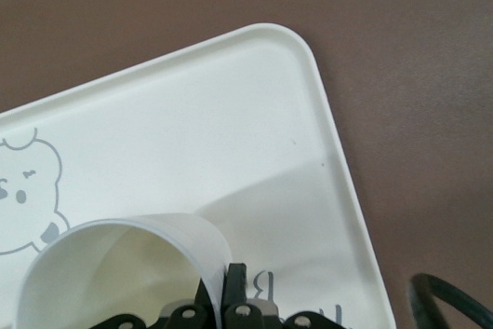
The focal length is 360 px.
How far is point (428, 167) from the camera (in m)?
0.214
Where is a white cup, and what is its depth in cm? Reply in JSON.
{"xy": [108, 268], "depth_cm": 18.4}
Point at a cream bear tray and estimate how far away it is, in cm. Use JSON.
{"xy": [215, 130], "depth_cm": 23.3}
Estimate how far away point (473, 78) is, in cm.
21.3
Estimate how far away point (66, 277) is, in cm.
16.0
